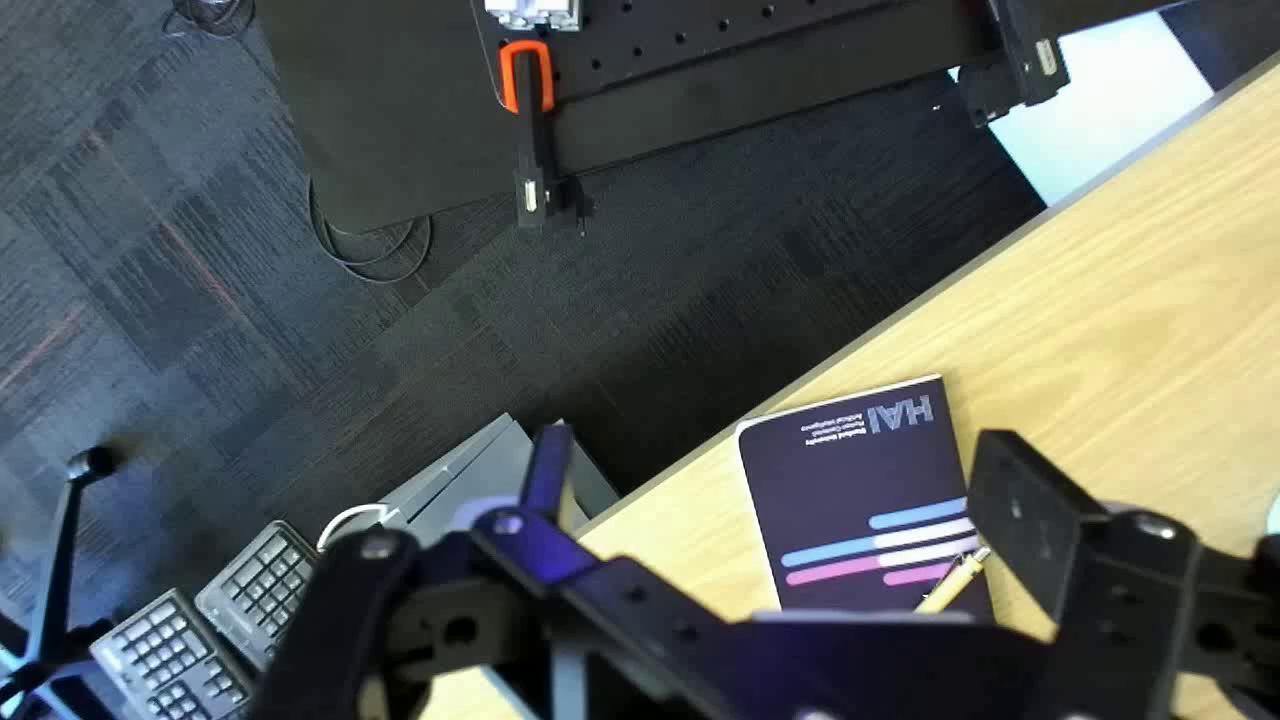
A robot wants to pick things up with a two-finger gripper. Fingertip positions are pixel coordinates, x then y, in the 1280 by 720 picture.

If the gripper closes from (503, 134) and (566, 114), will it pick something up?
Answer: Yes

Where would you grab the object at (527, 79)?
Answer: [[507, 139], [562, 130]]

